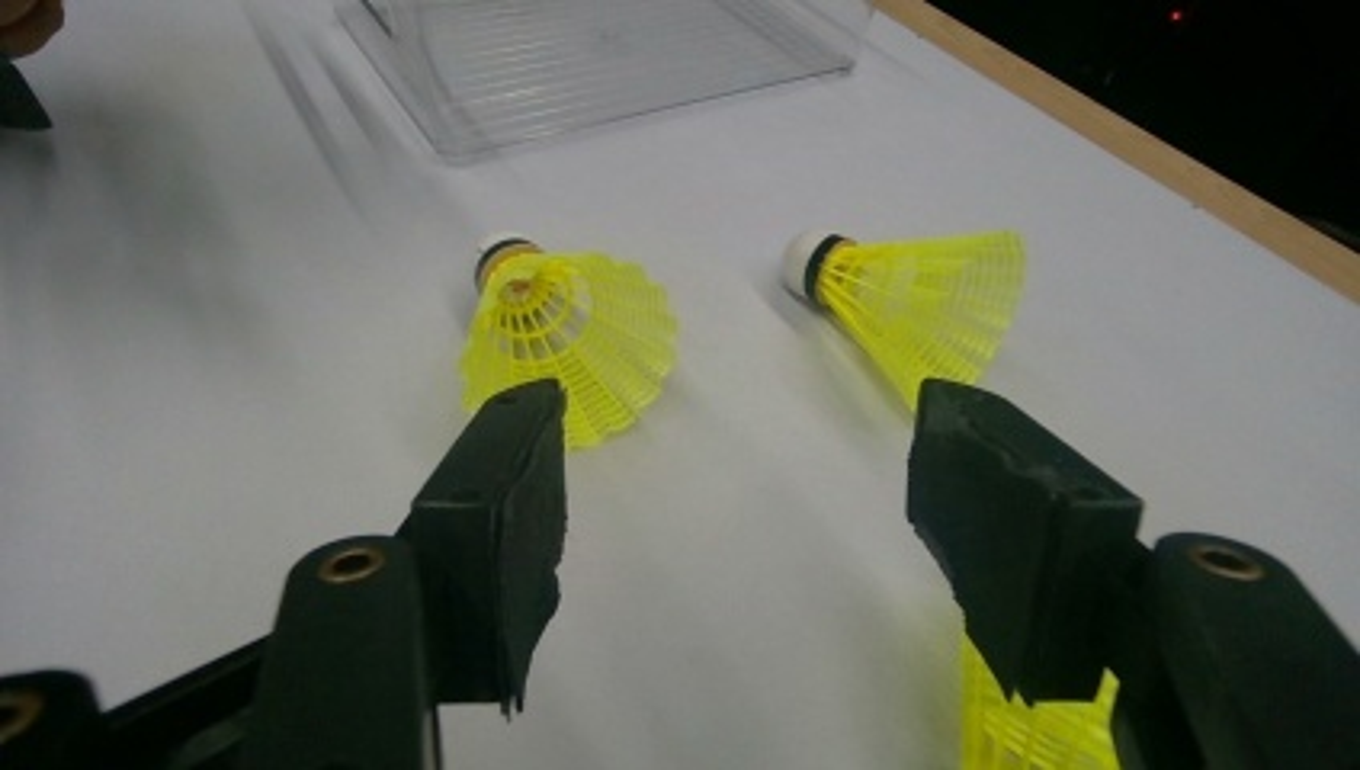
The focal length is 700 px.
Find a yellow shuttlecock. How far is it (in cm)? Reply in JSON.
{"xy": [572, 325], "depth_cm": 21.9}
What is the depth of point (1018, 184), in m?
0.350
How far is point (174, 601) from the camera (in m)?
0.172
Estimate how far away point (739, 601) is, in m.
0.191
